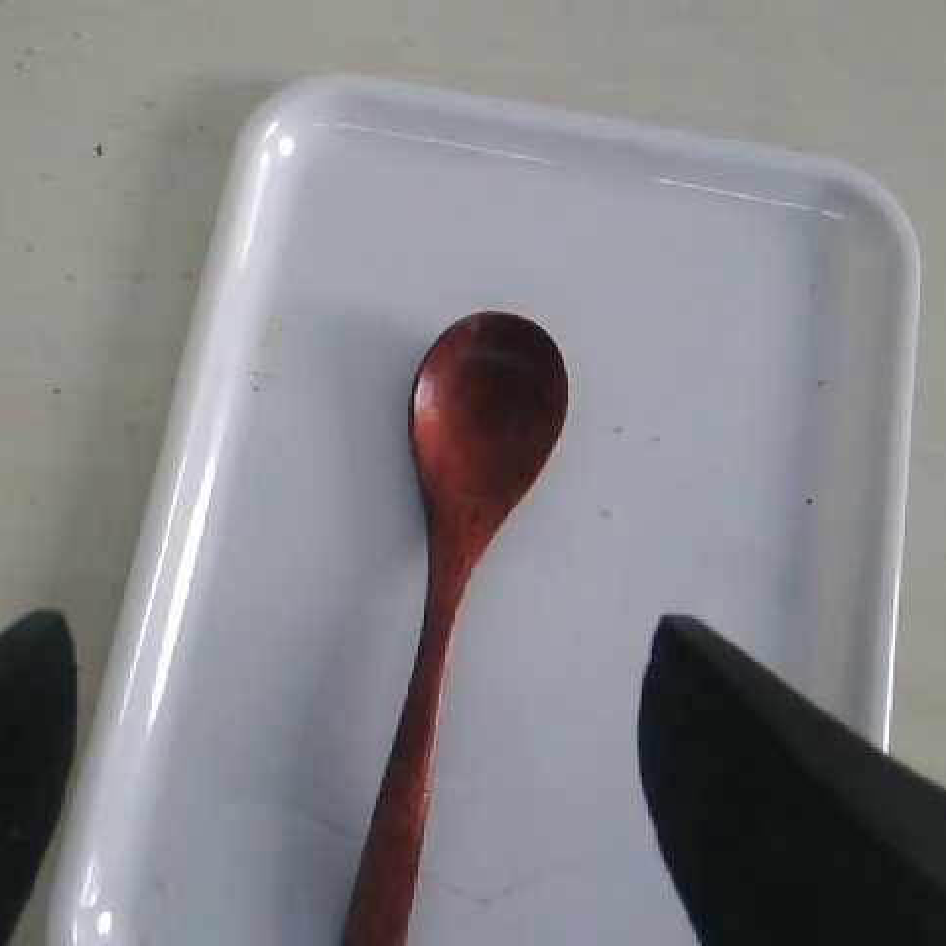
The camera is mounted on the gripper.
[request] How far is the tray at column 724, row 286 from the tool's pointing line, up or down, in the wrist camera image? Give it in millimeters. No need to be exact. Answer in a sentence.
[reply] Relative to where the jaws point in the wrist view, the tray is 10 millimetres up.
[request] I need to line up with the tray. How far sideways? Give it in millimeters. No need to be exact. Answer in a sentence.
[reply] The left-right offset of the tray with respect to the end effector is 110 millimetres right.
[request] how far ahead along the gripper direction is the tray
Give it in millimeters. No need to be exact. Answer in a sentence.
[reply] To be level with the tray, the gripper must still advance 192 millimetres.
